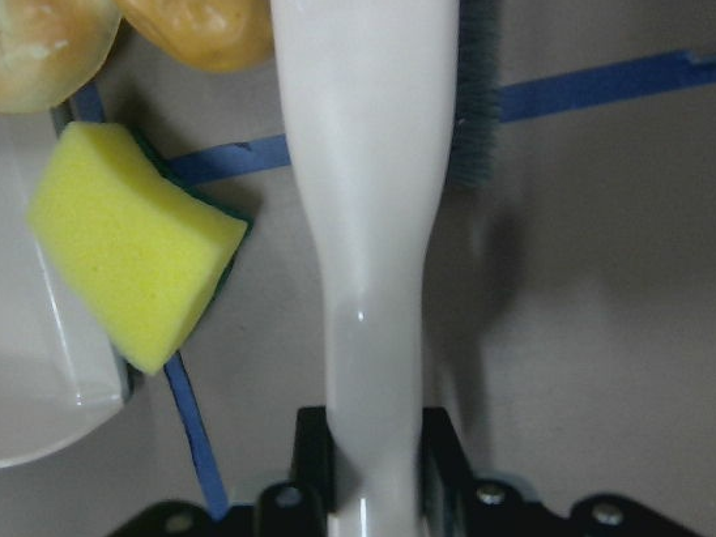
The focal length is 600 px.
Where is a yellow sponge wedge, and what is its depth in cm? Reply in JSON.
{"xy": [141, 250], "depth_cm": 18.0}
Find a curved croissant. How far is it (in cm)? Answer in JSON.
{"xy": [15, 51], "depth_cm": 16.0}
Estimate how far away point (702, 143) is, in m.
0.155
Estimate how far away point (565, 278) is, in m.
0.175
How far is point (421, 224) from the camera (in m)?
0.138
